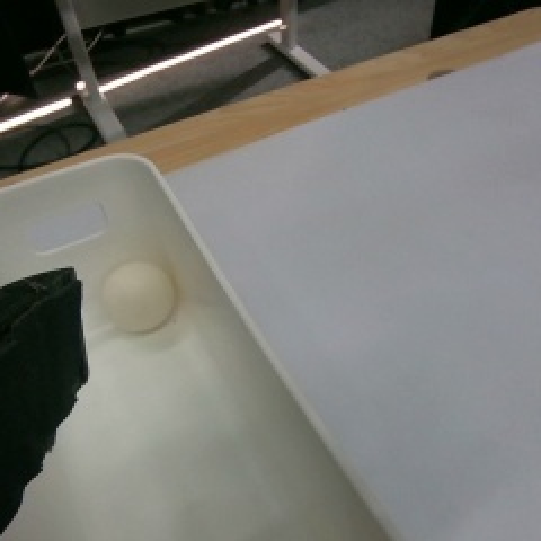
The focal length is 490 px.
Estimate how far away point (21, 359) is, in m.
0.070
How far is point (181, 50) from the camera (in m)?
1.908
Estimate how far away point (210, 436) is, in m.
0.245
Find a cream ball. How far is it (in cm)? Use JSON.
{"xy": [138, 296], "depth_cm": 26.6}
